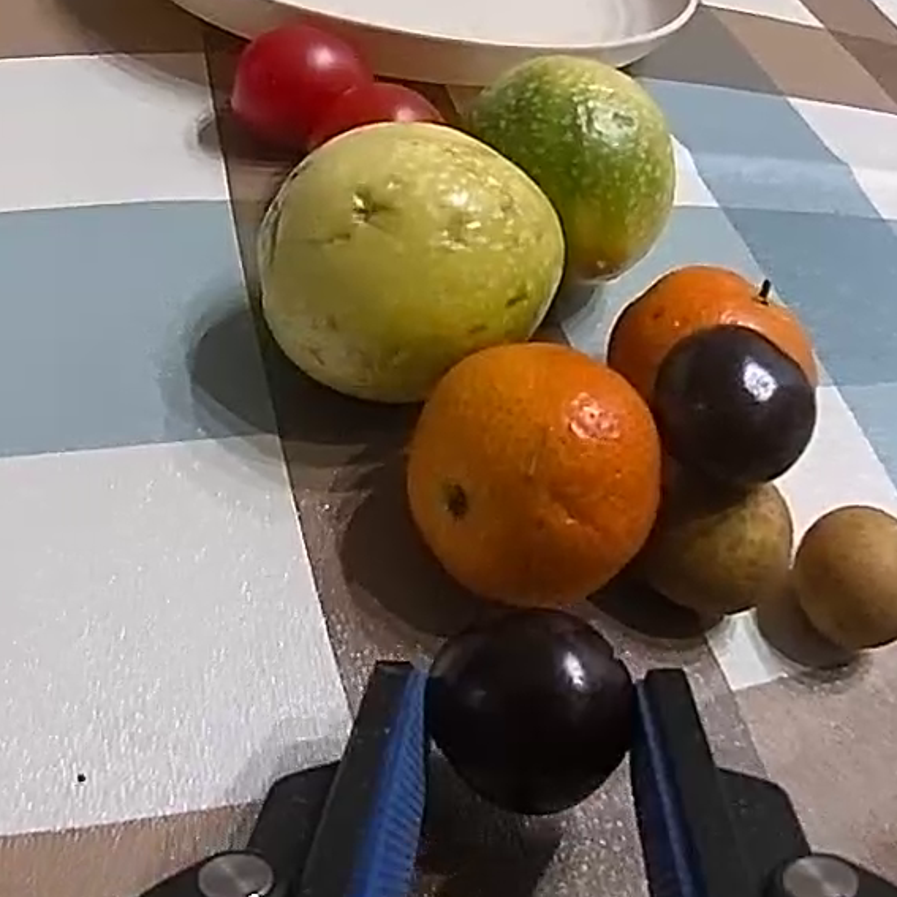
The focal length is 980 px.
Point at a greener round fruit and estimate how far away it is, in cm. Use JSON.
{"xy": [581, 165], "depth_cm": 20.7}
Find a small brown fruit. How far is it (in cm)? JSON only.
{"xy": [723, 545], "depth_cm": 17.8}
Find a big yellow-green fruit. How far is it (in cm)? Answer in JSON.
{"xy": [407, 260], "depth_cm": 16.8}
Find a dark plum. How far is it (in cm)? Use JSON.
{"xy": [734, 405], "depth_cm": 16.9}
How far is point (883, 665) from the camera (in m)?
0.20
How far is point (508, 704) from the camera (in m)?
0.12
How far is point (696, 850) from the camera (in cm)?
8.7
